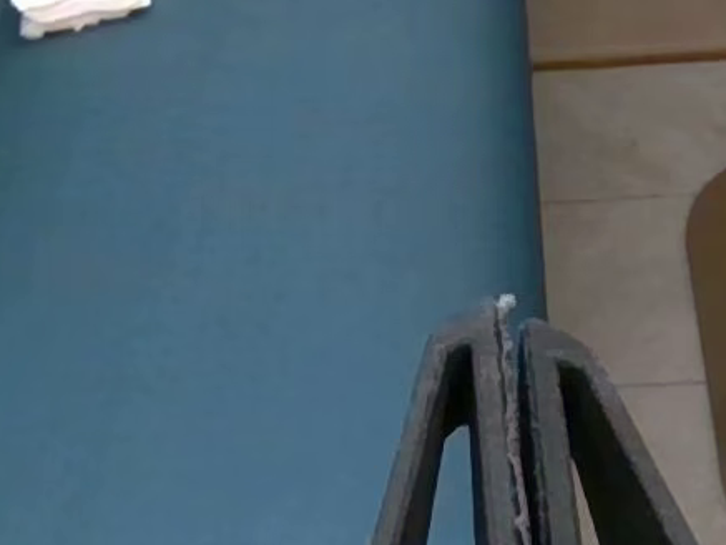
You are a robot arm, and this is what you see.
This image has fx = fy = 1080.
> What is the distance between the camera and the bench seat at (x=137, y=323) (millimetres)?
Approx. 763 mm.
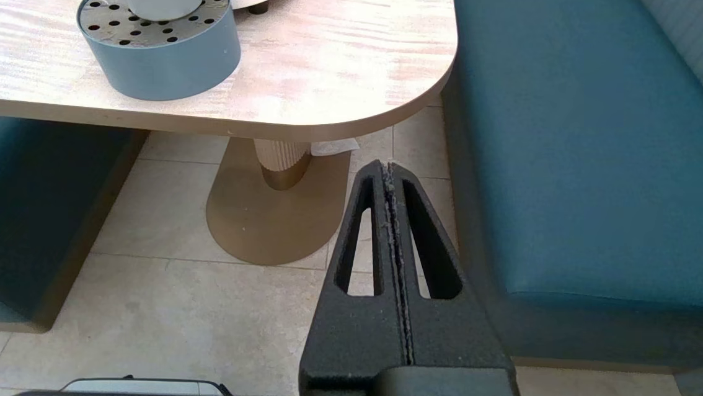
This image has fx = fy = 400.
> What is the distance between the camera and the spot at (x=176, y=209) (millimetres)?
Approx. 1103 mm.
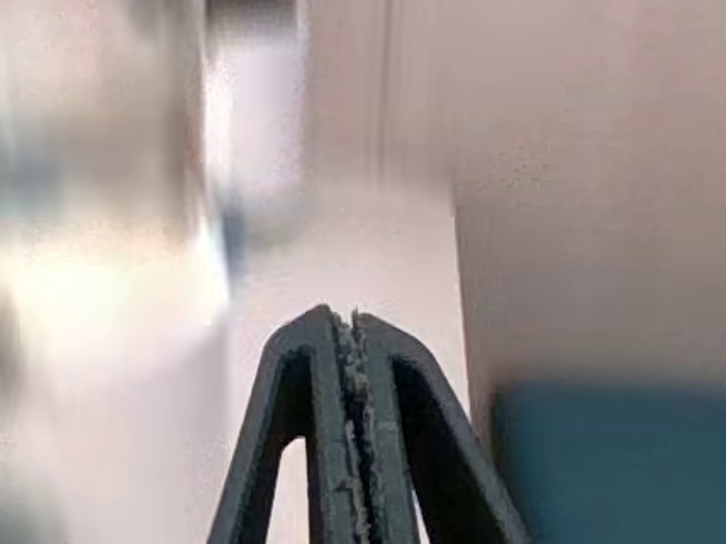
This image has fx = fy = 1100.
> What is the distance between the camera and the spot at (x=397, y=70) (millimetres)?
Approx. 1437 mm.
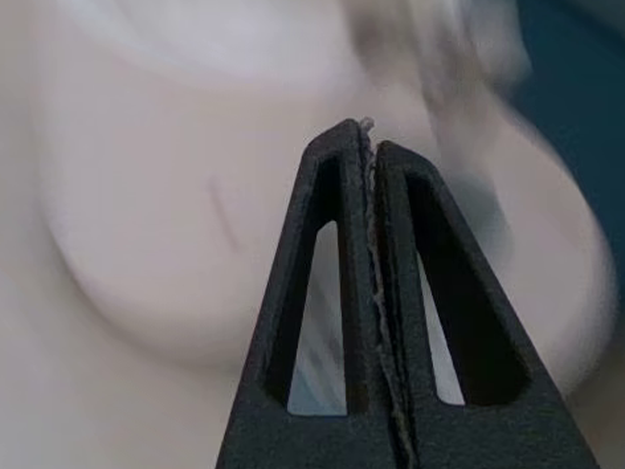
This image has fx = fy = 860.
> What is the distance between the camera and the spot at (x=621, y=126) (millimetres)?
Approx. 1218 mm.
